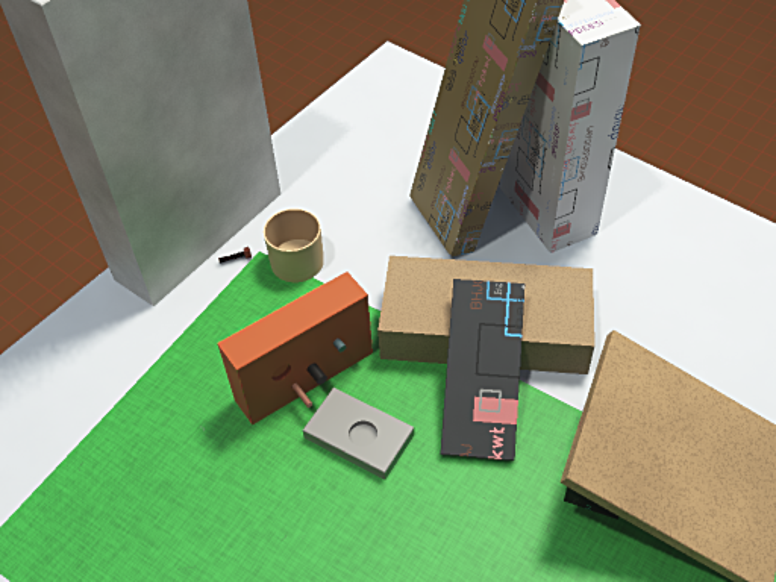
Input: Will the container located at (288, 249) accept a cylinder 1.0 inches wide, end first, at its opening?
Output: Yes
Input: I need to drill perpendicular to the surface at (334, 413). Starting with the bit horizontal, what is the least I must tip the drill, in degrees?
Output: 90 degrees
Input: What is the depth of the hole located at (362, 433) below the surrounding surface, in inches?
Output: 0.2 inches
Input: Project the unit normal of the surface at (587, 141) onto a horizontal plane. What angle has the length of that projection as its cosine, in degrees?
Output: 0 degrees
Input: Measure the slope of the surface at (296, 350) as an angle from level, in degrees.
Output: 90 degrees
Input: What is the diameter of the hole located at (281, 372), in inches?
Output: 0.6 inches
